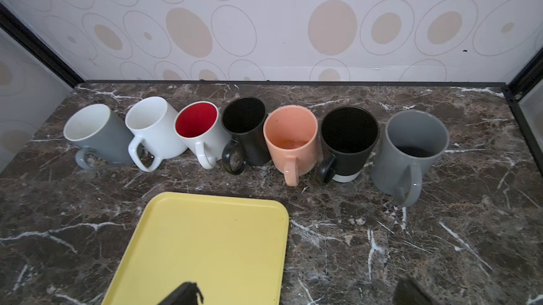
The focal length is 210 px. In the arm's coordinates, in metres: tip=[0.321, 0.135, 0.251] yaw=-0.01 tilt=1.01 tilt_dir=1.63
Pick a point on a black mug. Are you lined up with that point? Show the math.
Black mug: at (244, 113)
Going straight down, the gripper lands at: (313, 300)
Error right in the picture ≈ -0.114 m
Error up in the picture ≈ 0.289 m
Picture right, in the arm's axes = (cos(yaw), sin(yaw)) = (cos(-0.01), sin(-0.01)) = (1.000, -0.010)
Picture up, in the arm's axes = (-sin(yaw), cos(yaw)) = (0.010, 1.000)
Move = error right * picture right + error up * picture up = -0.114 * (1.000, -0.010) + 0.289 * (0.010, 1.000) = (-0.111, 0.290) m
New position = tip + move = (0.321, 0.135) + (-0.111, 0.290) = (0.210, 0.425) m
Length of the move = sqrt((-0.111)^2 + 0.290^2) = 0.311 m
Lined up (within 0.02 m)? 0.311 >= 0.02, so no
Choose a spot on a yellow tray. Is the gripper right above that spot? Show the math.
Yellow tray: at (211, 241)
Going straight down, the gripper lands at: (313, 300)
Error right in the picture ≈ -0.168 m
Error up in the picture ≈ 0.083 m
Picture right, in the arm's axes = (cos(yaw), sin(yaw)) = (cos(-0.01), sin(-0.01)) = (1.000, -0.010)
Picture up, in the arm's axes = (-sin(yaw), cos(yaw)) = (0.010, 1.000)
Move = error right * picture right + error up * picture up = -0.168 * (1.000, -0.010) + 0.083 * (0.010, 1.000) = (-0.167, 0.085) m
New position = tip + move = (0.321, 0.135) + (-0.167, 0.085) = (0.154, 0.220) m
Length of the move = sqrt((-0.167)^2 + 0.085^2) = 0.187 m
Lined up (within 0.02 m)? 0.187 >= 0.02, so no
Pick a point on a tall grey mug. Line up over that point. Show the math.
Tall grey mug: at (416, 139)
Going straight down, the gripper lands at: (313, 300)
Error right in the picture ≈ 0.172 m
Error up in the picture ≈ 0.201 m
Picture right, in the arm's axes = (cos(yaw), sin(yaw)) = (cos(-0.01), sin(-0.01)) = (1.000, -0.010)
Picture up, in the arm's axes = (-sin(yaw), cos(yaw)) = (0.010, 1.000)
Move = error right * picture right + error up * picture up = 0.172 * (1.000, -0.010) + 0.201 * (0.010, 1.000) = (0.174, 0.199) m
New position = tip + move = (0.321, 0.135) + (0.174, 0.199) = (0.495, 0.334) m
Length of the move = sqrt(0.174^2 + 0.199^2) = 0.264 m
Lined up before the move (within 0.02 m)? 0.264 >= 0.02, so no
